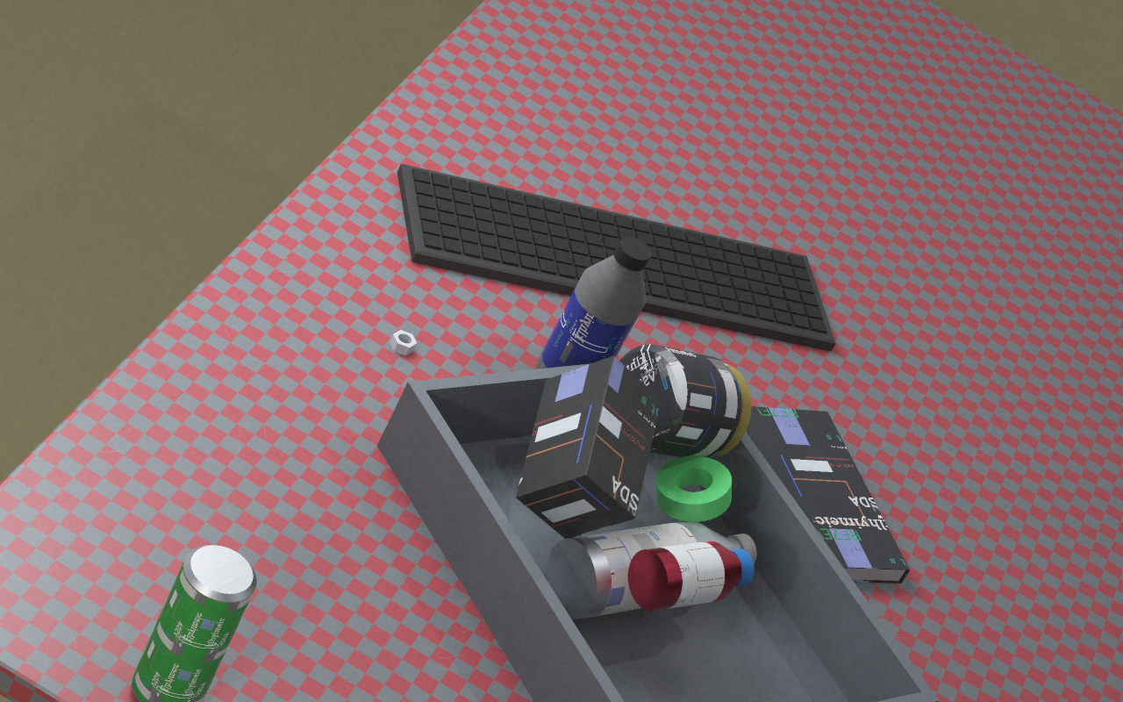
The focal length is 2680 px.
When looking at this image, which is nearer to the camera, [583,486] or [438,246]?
[583,486]

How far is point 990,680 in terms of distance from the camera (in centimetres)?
231.2

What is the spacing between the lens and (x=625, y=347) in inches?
96.92

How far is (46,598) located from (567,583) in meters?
0.427

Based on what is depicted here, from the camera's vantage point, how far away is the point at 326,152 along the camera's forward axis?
4113 millimetres

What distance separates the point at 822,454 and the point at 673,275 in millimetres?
242

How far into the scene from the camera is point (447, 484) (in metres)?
2.147

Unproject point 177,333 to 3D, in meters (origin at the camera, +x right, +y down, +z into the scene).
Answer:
(-0.320, -0.014, 2.232)

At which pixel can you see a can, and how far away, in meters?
(195, 626), 1.854 meters

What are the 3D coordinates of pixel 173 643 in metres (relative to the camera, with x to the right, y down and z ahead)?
(-0.271, 0.205, 1.870)

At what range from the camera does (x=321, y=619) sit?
205.1cm

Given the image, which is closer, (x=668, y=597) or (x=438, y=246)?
(x=668, y=597)

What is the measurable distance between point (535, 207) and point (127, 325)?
1232 mm

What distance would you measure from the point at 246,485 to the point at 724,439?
0.406 m

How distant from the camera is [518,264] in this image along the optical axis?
2.463 metres

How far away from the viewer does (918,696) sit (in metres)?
2.140

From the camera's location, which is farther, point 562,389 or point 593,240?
point 593,240

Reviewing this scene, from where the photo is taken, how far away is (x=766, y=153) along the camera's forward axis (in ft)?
9.230
